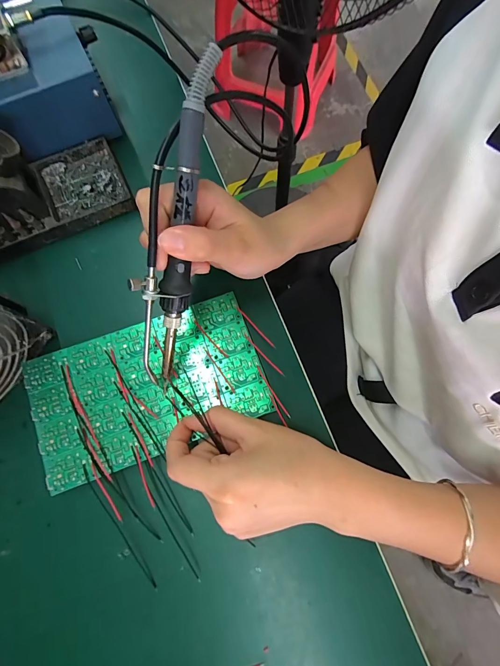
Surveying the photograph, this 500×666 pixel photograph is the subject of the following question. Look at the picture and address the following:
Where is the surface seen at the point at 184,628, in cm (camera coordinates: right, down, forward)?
(-4.5, 20.5, 23.3)

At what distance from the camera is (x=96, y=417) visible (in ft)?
0.832

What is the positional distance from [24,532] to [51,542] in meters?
0.022

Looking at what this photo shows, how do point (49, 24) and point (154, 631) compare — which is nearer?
point (154, 631)

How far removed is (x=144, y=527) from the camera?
24.2 cm

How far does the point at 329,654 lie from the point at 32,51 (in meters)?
0.502

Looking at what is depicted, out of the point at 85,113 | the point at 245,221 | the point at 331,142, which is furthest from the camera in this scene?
the point at 331,142

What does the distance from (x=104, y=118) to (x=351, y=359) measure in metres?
0.359

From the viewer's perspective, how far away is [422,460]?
36.0 cm

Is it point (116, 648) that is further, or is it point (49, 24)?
point (49, 24)

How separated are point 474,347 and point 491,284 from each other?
4.1 centimetres

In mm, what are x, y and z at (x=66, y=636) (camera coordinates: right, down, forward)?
(-126, 208, 230)

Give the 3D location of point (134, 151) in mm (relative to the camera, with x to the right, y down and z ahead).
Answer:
(-115, -181, 335)

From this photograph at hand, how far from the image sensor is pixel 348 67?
4.312 feet

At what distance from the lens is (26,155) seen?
30.0cm

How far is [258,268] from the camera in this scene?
24.2cm

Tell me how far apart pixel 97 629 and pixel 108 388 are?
0.164m

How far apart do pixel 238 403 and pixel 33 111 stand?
289mm

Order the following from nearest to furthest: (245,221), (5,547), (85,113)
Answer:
(245,221)
(5,547)
(85,113)

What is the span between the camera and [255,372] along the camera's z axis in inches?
10.33

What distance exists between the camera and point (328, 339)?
43.1 centimetres

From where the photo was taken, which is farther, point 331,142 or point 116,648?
point 331,142

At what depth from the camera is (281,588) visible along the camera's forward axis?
239 millimetres
